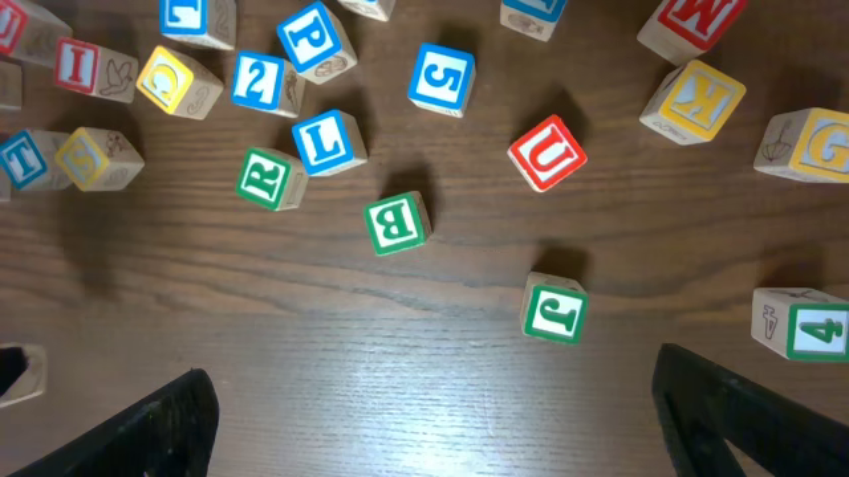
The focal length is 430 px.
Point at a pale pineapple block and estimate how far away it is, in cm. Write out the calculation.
Position in the image: (178, 84)
Endpoints: (163, 110), (195, 60)
Apparent size = √((195 - 163)² + (110 - 60)²) = 59 px
Actual size ≈ 3.6 cm
Distance = focal length · actual size / apparent size = 430 · 3.6 / 59 = 26.2 cm
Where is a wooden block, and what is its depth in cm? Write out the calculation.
Position in the image: (395, 216)
Endpoints: (390, 197), (406, 249)
Apparent size = √((406 - 390)² + (249 - 197)²) = 54 px
Actual size ≈ 3.0 cm
Distance = focal length · actual size / apparent size = 430 · 3.0 / 54 = 23.9 cm
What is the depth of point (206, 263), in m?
0.299
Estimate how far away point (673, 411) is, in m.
0.088
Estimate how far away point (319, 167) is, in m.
0.244
